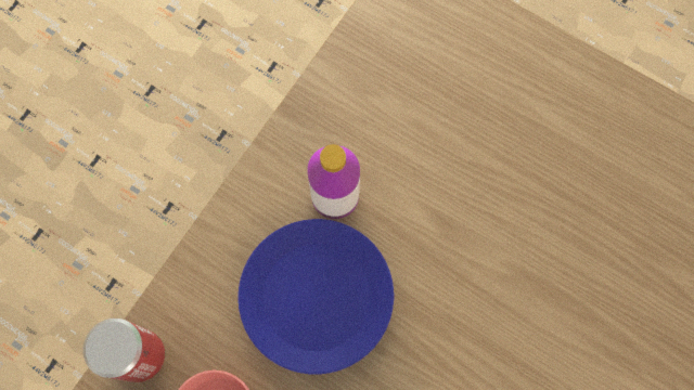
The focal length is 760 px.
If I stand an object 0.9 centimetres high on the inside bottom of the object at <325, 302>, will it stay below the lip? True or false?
True.
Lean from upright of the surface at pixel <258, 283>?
58°.
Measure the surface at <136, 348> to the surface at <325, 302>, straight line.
24.9 centimetres.
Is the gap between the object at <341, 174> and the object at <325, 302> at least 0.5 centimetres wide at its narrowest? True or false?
True.
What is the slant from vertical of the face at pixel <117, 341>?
90°.
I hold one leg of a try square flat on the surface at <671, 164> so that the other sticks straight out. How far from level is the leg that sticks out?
90°.
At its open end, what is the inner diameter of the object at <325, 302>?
19.4 centimetres.
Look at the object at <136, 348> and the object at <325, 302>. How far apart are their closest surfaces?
10.4 centimetres.
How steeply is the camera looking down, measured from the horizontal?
74°.
